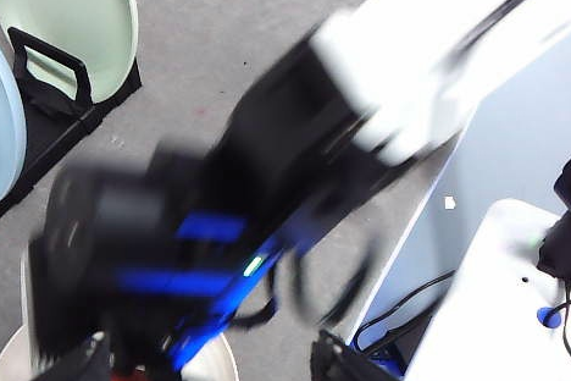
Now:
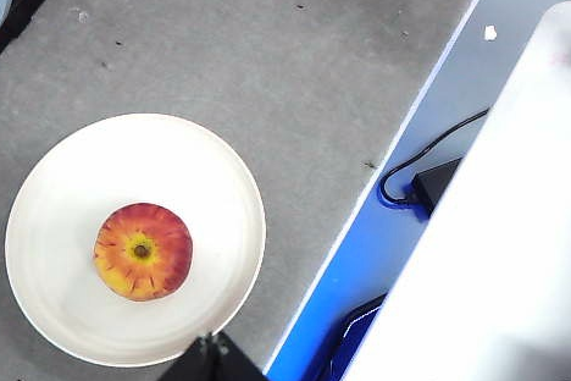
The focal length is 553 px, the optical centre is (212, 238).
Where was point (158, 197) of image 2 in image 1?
hidden
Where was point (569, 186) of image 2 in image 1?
[523, 368]
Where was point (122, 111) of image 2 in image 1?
hidden
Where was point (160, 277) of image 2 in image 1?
out of view
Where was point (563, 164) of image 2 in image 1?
[515, 347]
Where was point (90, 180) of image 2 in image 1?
hidden
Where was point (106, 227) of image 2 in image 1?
out of view
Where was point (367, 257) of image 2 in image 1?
out of view
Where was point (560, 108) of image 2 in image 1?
[509, 294]
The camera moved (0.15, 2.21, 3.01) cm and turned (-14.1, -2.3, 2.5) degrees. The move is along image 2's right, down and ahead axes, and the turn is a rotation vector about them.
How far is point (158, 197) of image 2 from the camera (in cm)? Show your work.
In image 1: hidden, so can't triangulate
Estimated depth ≈ 45.4 cm
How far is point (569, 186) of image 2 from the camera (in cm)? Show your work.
In image 1: (523, 368)
Lens distortion: small
With the camera's turn undone = (523, 368) rotated by (14.1, 2.3, -2.5) degrees = (547, 217)
Parallax in y = 217 - 186 = 31 px
Pixels from centre = 217 - 238 = -21 px
Depth = (focal length * move down - pixels from centre * move ahead) / parallax = (553 * 2.21 - (-21) * 3.01) / 31 = (1222.13 - (-63.21)) / 31 = 1285.34 / 31 = 41.5 cm
